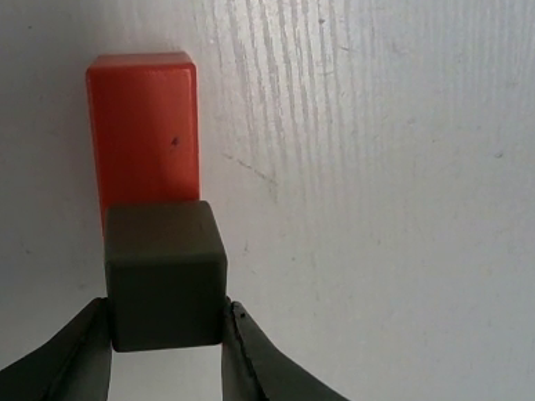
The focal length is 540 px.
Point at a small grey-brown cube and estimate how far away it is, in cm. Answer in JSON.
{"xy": [165, 273], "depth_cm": 12.9}
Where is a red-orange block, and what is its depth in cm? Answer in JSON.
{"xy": [143, 125], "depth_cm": 14.9}
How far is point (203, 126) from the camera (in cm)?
18.0
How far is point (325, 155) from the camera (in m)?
0.188
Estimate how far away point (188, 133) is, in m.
0.151
